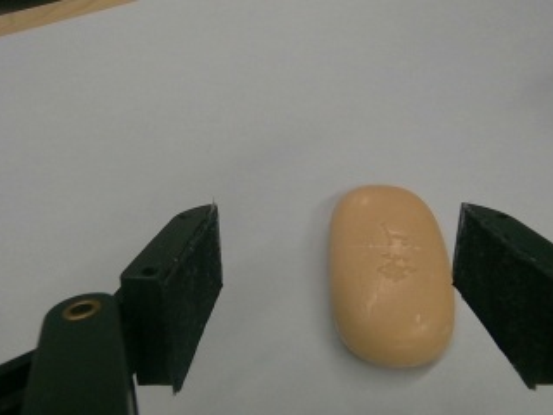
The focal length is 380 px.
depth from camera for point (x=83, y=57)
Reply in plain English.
Somewhere near 11.5 in.
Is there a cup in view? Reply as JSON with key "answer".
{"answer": "no"}
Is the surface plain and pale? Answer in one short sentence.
Yes, the surface is plain and pale.
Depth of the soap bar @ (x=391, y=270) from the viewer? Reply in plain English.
I'd say 6.4 in.
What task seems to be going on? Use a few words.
Picking up a soap bar
